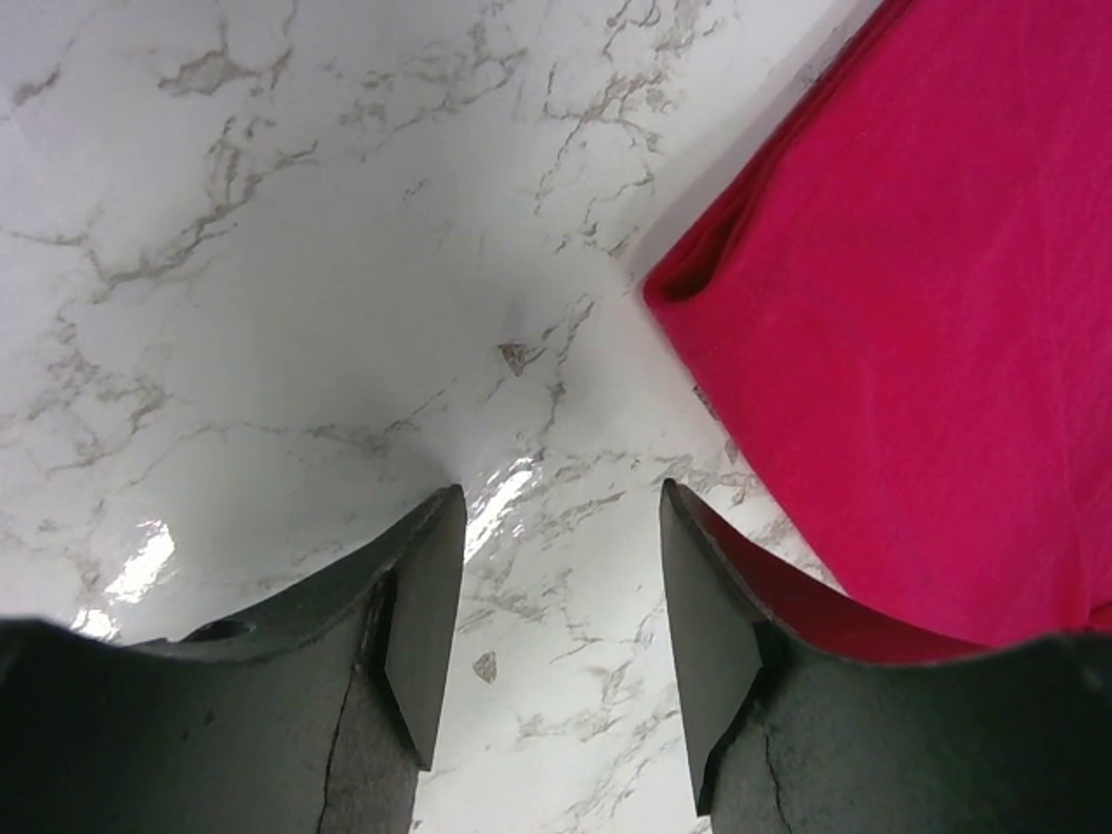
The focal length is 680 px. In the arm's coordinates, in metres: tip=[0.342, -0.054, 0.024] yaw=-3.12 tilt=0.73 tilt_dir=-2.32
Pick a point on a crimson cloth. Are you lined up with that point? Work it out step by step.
Crimson cloth: at (886, 308)
Going straight down, the gripper lands at: (526, 479)
Offset right in the image ≈ 0.123 m
Offset up in the image ≈ 0.027 m
Image right, in the arm's axes = (cos(yaw), sin(yaw)) = (cos(-3.12), sin(-3.12)) = (-1.000, -0.022)
Image up, in the arm's axes = (-sin(yaw), cos(yaw)) = (0.022, -1.000)
Move = offset right · image right + offset up · image up = 0.123 · (-1.000, -0.022) + 0.027 · (0.022, -1.000) = (-0.122, -0.030) m
Goal = tip + move = (0.342, -0.054) + (-0.122, -0.030) = (0.220, -0.084) m
Distance to move = √((-0.122)² + (-0.030)²) = 0.126 m
Lined up (within 0.02 m)? 0.126 ≥ 0.02, so no
